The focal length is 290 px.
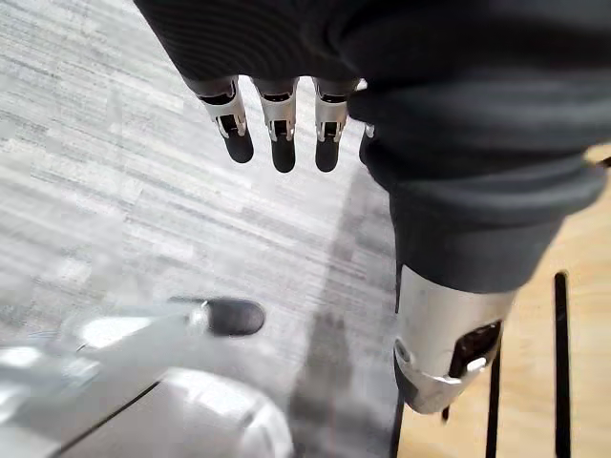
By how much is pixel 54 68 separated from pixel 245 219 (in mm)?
519

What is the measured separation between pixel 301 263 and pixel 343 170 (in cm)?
27.0

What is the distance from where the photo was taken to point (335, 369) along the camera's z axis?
607 mm

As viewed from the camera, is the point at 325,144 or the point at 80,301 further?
the point at 80,301

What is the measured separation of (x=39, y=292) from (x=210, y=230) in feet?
1.01

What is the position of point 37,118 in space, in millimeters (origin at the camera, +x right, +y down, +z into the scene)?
(-558, -240, 586)

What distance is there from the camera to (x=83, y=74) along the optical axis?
631mm

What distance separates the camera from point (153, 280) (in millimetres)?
562

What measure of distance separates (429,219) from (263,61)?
0.06 metres

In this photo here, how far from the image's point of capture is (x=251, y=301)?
1.956ft

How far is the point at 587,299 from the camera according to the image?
10.05 inches

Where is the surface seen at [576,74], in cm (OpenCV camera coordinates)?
(3.9, -2.4, 4.3)

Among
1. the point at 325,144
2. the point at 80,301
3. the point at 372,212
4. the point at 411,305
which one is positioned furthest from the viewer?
the point at 372,212

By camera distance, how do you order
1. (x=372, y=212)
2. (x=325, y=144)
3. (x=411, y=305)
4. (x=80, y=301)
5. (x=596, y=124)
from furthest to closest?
1. (x=372, y=212)
2. (x=80, y=301)
3. (x=325, y=144)
4. (x=411, y=305)
5. (x=596, y=124)

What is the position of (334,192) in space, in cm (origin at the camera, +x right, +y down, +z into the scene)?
(5.1, -11.2, 71.5)

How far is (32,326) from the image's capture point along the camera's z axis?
502 millimetres

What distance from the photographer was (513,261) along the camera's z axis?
0.06 metres

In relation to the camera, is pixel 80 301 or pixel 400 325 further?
pixel 80 301

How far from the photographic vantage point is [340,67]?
8.4 cm

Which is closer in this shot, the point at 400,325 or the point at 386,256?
the point at 400,325

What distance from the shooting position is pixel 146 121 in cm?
63.9

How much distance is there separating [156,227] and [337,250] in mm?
386

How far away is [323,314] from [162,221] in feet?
1.26
